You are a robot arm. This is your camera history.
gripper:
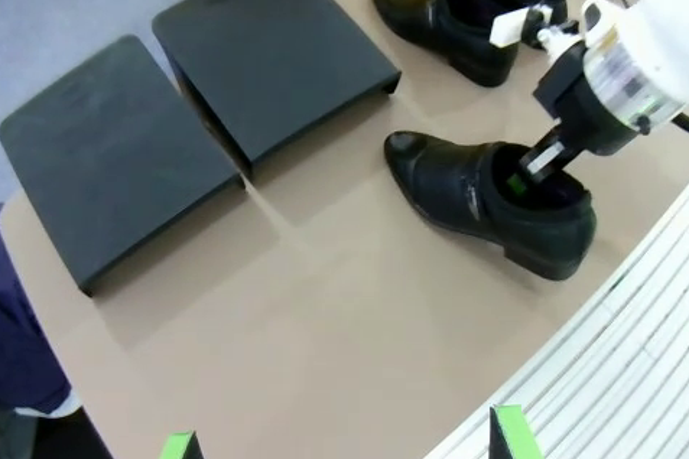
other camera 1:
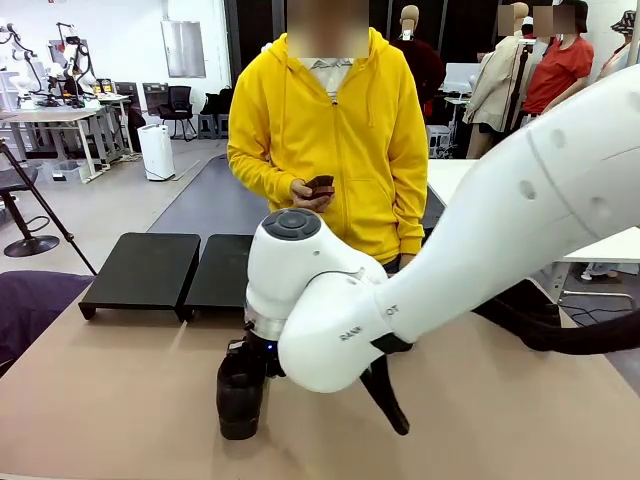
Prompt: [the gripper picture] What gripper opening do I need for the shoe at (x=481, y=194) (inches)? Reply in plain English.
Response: A gripper closing on the shoe at (x=481, y=194) needs an opening of about 4in.

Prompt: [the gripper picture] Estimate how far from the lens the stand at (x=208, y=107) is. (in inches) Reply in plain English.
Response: The stand at (x=208, y=107) lies at roughly 22in from the camera.

